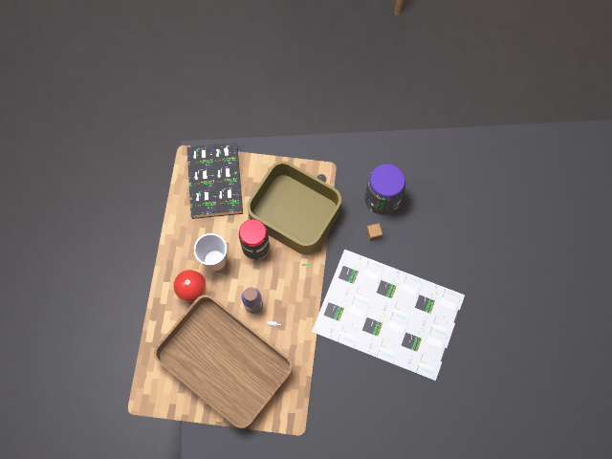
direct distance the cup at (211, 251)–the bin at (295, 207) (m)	0.22
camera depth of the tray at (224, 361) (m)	1.67
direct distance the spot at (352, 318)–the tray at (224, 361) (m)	0.31
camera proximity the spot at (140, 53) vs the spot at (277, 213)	spot at (277, 213)
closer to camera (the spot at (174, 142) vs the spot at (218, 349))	spot at (218, 349)
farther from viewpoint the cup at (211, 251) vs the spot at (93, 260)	spot at (93, 260)
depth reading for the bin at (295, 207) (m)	1.79
